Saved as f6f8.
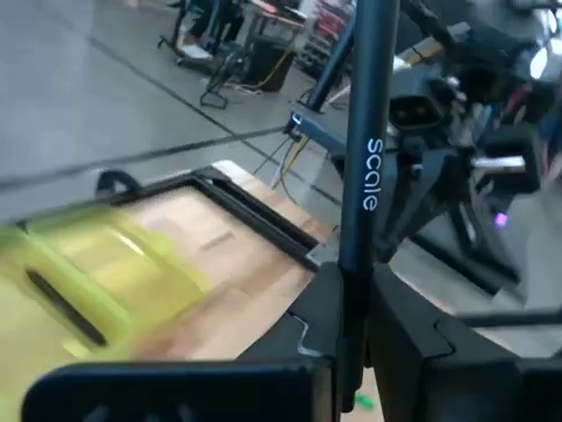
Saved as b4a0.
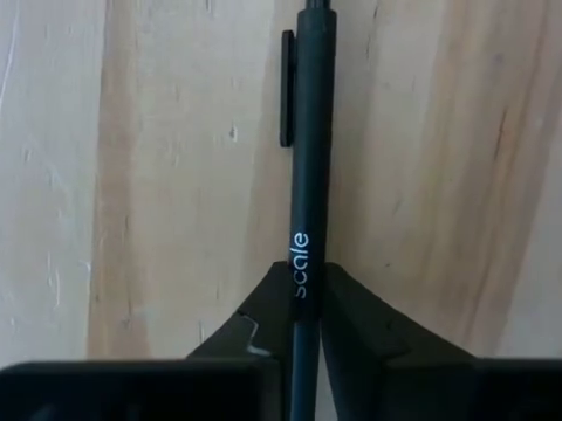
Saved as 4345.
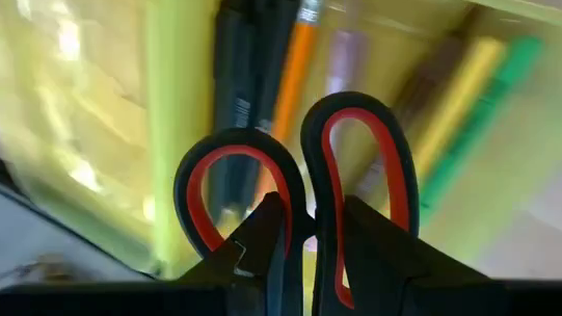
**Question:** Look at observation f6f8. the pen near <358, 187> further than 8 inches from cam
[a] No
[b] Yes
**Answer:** [a] No

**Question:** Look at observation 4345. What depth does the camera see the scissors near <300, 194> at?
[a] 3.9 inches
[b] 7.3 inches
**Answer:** [a] 3.9 inches

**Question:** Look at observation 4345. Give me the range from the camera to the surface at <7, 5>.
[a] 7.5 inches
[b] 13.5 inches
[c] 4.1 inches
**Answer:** [a] 7.5 inches

